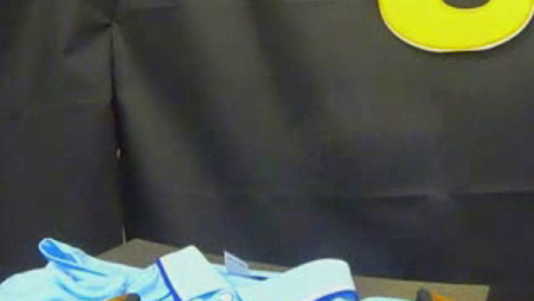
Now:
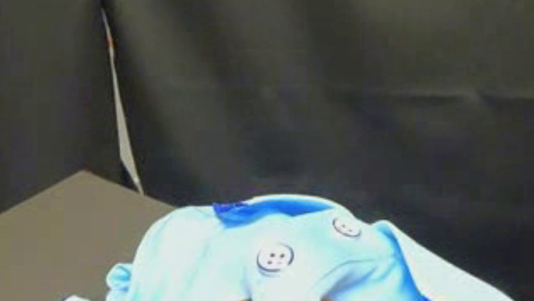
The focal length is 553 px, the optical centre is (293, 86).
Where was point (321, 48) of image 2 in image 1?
[309, 159]
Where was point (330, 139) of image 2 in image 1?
[315, 241]
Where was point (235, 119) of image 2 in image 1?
[228, 223]
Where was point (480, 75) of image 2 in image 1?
[448, 176]
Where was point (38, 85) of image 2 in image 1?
[50, 182]
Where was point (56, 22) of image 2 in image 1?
[71, 126]
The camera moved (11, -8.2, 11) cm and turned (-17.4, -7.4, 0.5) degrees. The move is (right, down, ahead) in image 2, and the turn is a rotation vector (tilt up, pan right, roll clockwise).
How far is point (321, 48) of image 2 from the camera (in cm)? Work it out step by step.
Match in image 1: (309, 159)
Lens distortion: too large to triangulate
Depth ~ 86.1 cm
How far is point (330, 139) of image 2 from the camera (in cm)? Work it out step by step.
Match in image 1: (315, 241)
Lens distortion: too large to triangulate
Depth ~ 90.8 cm
